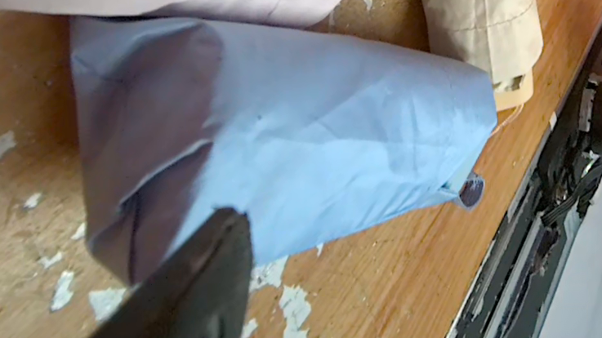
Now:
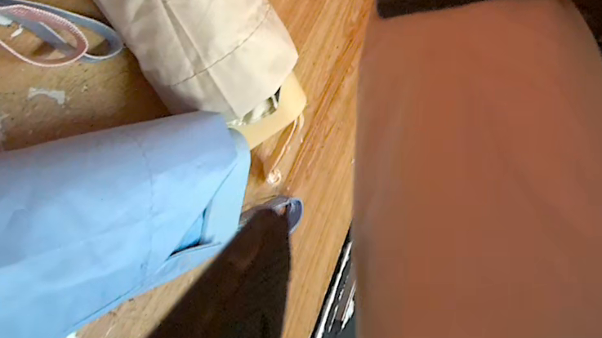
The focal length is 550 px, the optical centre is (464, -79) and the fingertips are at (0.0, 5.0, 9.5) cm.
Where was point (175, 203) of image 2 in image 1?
[459, 141]
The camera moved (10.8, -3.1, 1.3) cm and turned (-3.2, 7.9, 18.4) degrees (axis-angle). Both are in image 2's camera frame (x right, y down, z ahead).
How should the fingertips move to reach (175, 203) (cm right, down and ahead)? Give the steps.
In image 1: (459, 141)
Lens distortion: small
Without the rotation = (459, 141) rotated by (3.2, -7.9, -18.4) degrees = (449, 109)
Disparity in x = 449 − 175 = 274 px
Pixels from centre = 449 − 464 = -15 px
Depth = (focal length × move right − pixels from centre × move ahead) / disparity = (550 × 10.8 − (-15) × 1.3) / 274 = (5940 − (-19.5)) / 274 = 5959.5 / 274 = 21.8 cm
Right of the camera ≈ -11.5 cm
Down from the camera ≈ 10.5 cm
Offset = (right, down, depth) − fingertips = (-11.5, 10.5, 21.8) − (0.0, 5.0, 9.5) = (-11.5, 5.5, 12.3) cm
Would closing now pinch that exact spot? no
